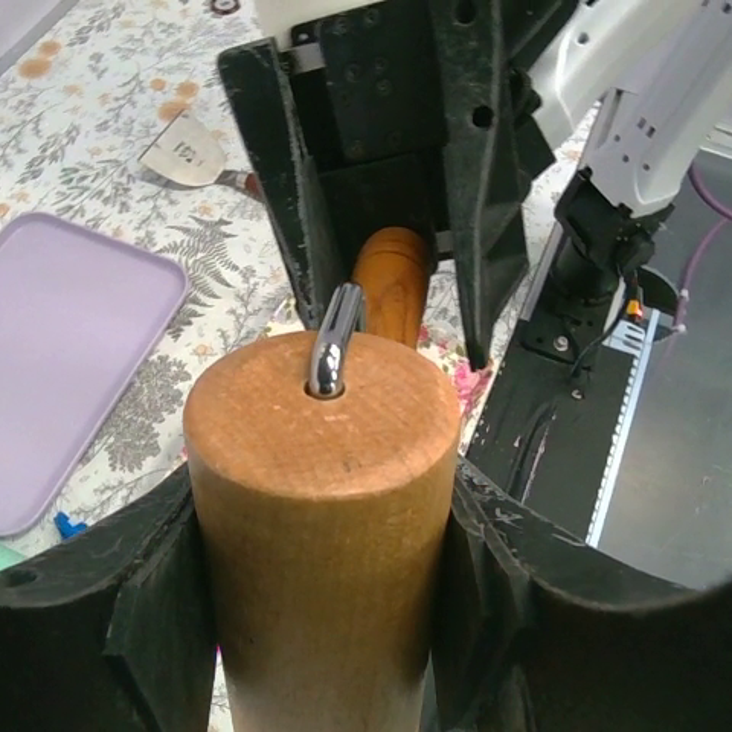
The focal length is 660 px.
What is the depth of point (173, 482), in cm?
11.0
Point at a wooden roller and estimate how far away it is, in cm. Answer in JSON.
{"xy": [321, 473], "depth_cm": 8.1}
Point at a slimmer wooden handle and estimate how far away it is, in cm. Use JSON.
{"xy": [397, 263], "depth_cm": 24.3}
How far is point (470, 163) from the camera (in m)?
0.20
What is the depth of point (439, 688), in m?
0.11
